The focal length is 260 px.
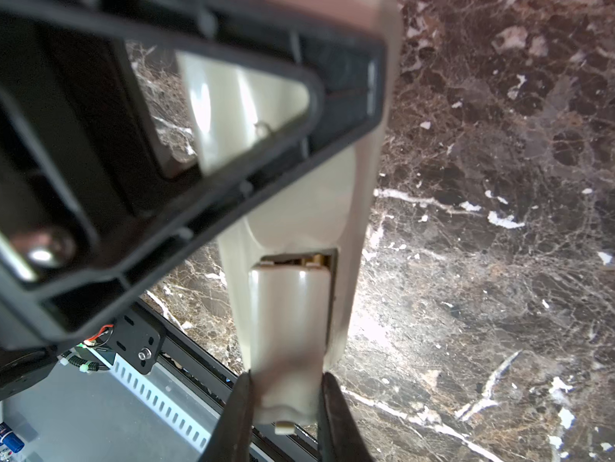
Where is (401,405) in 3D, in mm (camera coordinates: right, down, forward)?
(80, 142, 228)

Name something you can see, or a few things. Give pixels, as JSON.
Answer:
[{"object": "beige battery cover", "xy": [288, 320]}, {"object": "remote control", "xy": [352, 188]}]

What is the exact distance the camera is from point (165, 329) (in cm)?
28.0

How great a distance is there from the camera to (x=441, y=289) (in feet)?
0.67

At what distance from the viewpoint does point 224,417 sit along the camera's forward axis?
6.7cm

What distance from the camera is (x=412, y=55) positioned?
0.18 metres

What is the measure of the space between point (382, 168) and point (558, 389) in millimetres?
193

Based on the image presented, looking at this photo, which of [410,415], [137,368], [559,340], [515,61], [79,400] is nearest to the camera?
[515,61]

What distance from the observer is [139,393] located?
1.007 ft

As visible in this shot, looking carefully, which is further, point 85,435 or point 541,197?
point 85,435

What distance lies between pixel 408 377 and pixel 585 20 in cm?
24.2

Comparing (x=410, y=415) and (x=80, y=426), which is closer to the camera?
(x=410, y=415)

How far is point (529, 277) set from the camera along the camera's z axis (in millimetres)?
190

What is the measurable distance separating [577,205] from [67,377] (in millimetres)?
588

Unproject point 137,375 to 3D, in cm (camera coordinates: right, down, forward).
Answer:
(-21.6, 17.0, 30.2)

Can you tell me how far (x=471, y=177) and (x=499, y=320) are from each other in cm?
9.9

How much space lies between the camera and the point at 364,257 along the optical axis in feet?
0.70

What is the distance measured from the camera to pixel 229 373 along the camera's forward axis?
26.9 centimetres
